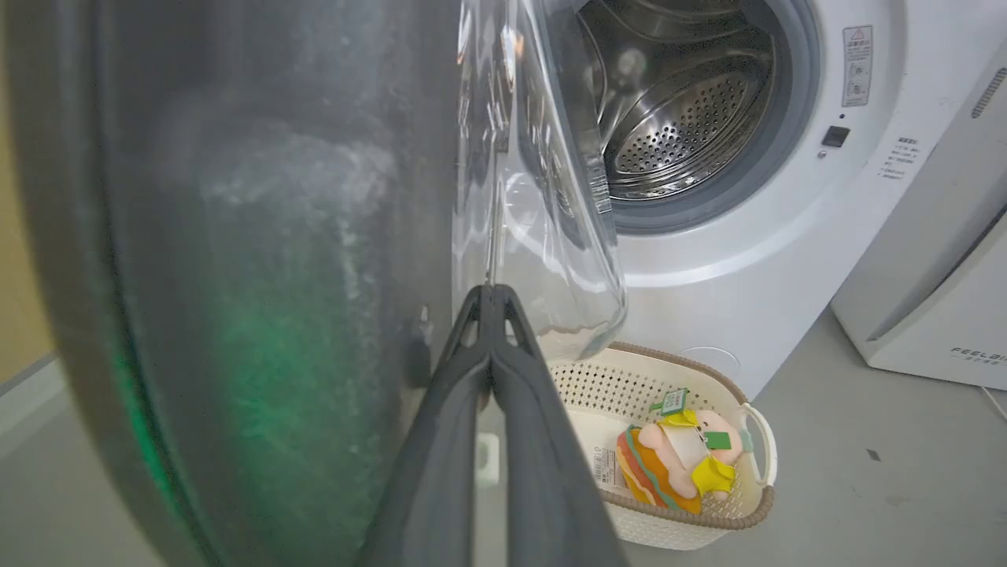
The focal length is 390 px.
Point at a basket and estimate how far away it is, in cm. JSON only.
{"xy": [614, 384], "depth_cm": 63.3}
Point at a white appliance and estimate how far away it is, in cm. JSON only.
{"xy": [917, 304], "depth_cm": 68.1}
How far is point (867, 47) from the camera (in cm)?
36.6
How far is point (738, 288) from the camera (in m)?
0.539
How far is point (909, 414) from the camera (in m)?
0.692
